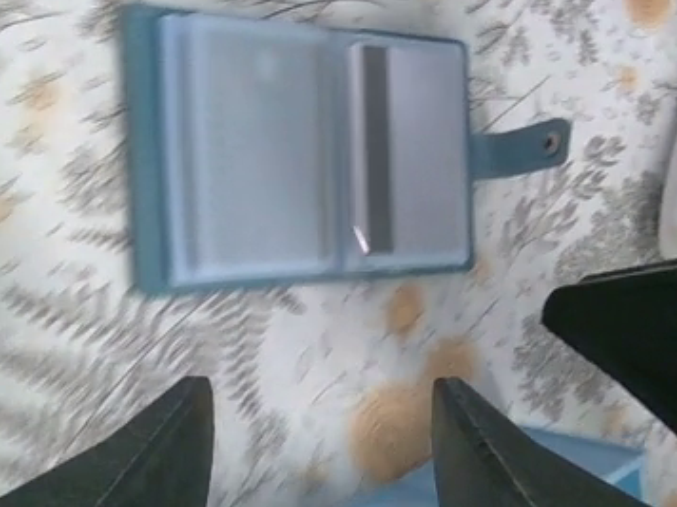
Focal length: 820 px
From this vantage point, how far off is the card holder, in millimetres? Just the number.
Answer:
318
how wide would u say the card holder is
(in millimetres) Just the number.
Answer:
101
